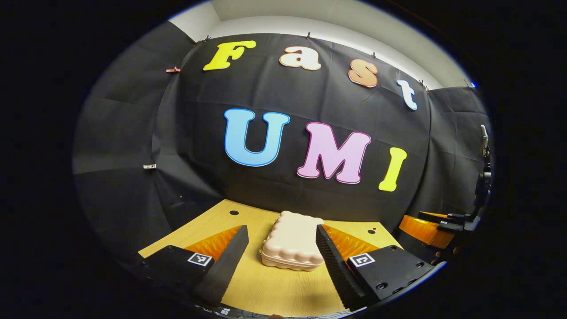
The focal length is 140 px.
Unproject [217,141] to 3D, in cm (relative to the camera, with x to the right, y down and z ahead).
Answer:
(-34.2, -12.2, 67.4)

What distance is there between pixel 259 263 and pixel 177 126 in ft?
2.98

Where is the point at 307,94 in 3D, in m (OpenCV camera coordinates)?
(0.115, -0.372, 0.609)

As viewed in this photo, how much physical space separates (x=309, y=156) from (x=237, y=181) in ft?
1.35

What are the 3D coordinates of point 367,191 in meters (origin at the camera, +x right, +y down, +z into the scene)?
(0.476, 0.189, 0.684)

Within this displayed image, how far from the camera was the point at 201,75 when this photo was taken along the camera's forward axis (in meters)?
0.59

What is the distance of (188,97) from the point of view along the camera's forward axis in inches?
24.47

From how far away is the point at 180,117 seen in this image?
645 mm

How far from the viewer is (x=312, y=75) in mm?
587

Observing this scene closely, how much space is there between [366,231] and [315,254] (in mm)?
515

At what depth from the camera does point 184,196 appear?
715mm

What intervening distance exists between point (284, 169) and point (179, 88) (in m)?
0.88

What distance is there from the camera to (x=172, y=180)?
661 mm

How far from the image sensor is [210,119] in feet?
2.13

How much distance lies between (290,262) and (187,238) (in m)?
0.42

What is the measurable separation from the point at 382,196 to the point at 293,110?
2.515 ft

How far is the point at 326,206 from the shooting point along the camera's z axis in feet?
2.36

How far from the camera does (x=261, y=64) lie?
581mm
